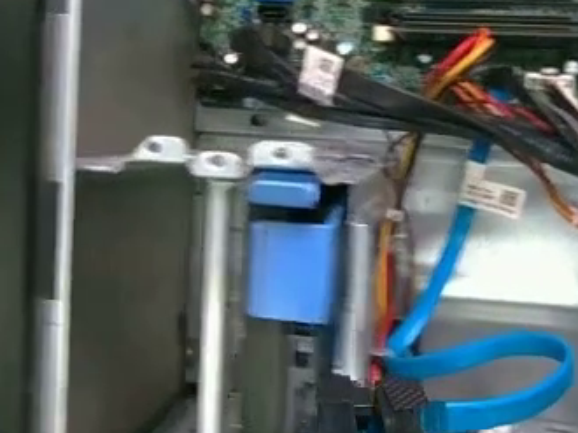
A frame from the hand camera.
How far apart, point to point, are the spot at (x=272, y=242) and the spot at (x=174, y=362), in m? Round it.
0.17
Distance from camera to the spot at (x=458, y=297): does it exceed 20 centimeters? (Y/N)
Y
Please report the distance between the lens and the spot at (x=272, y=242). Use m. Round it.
0.19
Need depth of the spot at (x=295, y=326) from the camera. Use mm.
194
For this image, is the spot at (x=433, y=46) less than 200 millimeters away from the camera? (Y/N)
N
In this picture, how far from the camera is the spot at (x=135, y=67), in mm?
244
